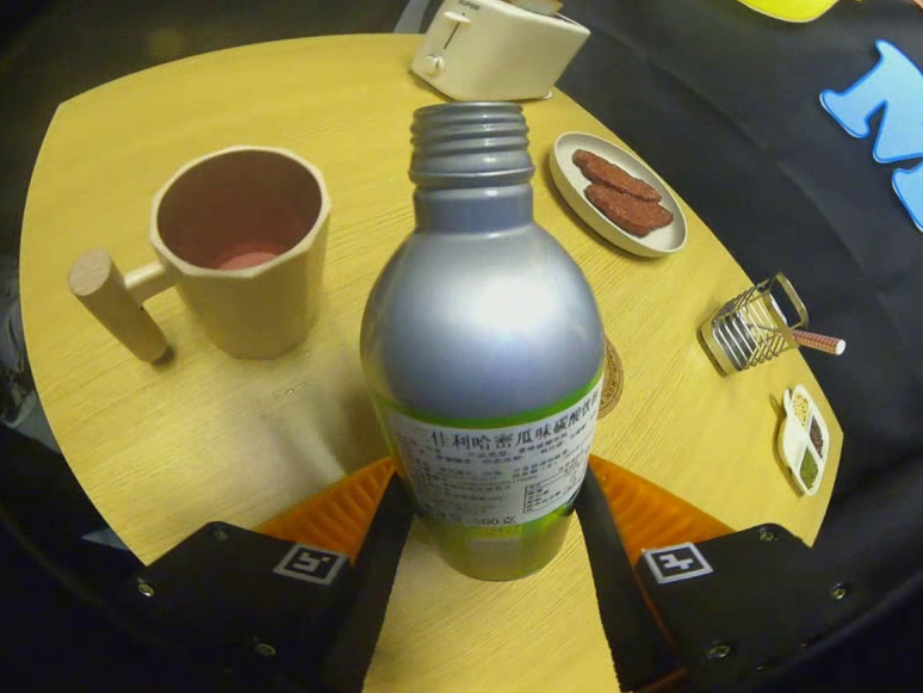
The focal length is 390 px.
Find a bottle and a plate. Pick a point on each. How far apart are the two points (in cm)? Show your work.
Bottle: at (482, 321), depth ~ 7.5 cm
Plate: at (662, 241), depth ~ 40.3 cm
Gap in the image plane ~ 20.5 cm
Depth gap = 40.3 - 7.5 = 32.8 cm
Distance = sqrt(gap in the image plane**2 + depth gap**2) = sqrt(20.5**2 + 32.8**2) = 38.7 cm
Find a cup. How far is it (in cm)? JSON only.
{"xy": [243, 202], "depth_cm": 17.3}
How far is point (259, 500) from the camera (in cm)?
15.6
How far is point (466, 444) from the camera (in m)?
0.082
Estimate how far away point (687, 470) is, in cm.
27.7
